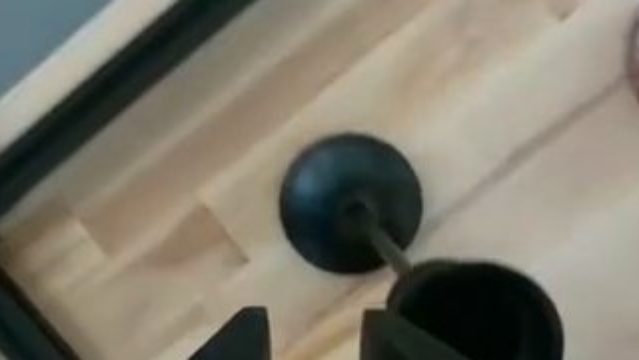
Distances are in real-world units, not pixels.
(1) Quick check: how far is the spot at pixel x=106, y=343 from the spot at pixel x=232, y=283? Reply in plain English.
Solution: Approximately 8.2 centimetres.
(2) Next, the distance between the spot at pixel x=108, y=101 and the spot at pixel x=464, y=149. Reply in plain English.
Solution: They're about 19.0 centimetres apart.
(3) Say how far the spot at pixel x=148, y=109 is from the spot at pixel x=480, y=61. Reply in plain English.
Solution: roughly 17.8 centimetres
(4) Depth reading at the spot at pixel x=336, y=267? Reply in plain English.
Solution: 34.8 centimetres from the camera.
